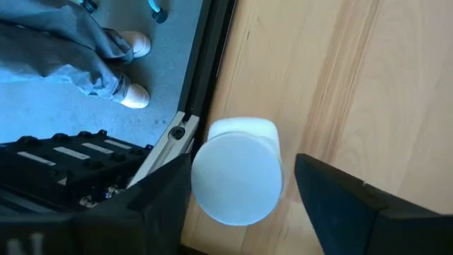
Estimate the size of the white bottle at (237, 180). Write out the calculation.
Actual span: about 4.6 cm
Edge pixels: (237, 117), (237, 225)
Span in pixels = 225 - 117 = 108 px
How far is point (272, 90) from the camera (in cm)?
16.2
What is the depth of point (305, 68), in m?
0.16
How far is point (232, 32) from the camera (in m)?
0.17
